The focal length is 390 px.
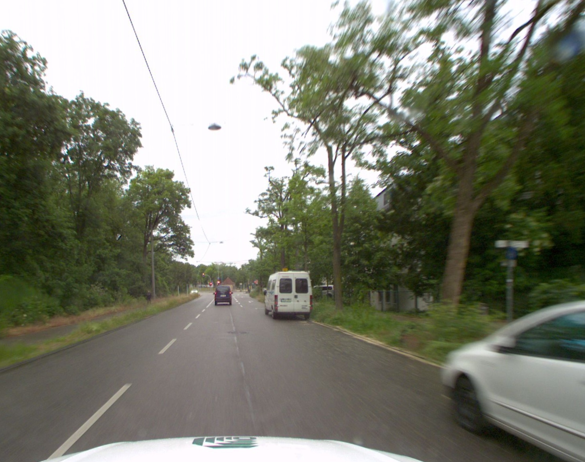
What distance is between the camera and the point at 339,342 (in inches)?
450

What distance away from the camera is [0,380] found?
603 centimetres

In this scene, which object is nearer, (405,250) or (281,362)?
(281,362)

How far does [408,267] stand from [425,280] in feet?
9.35

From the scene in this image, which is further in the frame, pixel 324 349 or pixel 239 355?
pixel 324 349

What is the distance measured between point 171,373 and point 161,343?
4.39m

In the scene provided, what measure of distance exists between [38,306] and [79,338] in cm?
880

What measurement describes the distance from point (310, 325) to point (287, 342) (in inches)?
225

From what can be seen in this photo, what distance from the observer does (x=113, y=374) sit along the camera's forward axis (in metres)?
6.48

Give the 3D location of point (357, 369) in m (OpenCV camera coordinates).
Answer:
(1.21, 2.60, 7.51)

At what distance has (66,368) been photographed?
23.4ft

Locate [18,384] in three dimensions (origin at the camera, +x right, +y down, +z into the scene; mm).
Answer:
(-4728, 2576, 5761)

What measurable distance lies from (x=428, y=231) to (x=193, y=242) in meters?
43.1

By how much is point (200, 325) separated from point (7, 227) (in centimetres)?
1229

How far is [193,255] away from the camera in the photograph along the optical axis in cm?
5744

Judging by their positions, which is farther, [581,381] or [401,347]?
[401,347]

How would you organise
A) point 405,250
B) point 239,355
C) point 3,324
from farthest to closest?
point 405,250 > point 3,324 > point 239,355

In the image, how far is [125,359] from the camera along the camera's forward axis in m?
8.00

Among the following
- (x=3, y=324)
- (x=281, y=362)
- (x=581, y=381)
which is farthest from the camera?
(x=3, y=324)

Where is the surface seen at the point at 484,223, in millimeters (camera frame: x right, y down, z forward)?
(6999, -163, 16573)

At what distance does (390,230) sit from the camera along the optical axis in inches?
806

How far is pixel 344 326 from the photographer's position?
15.6m

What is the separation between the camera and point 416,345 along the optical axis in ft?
31.9
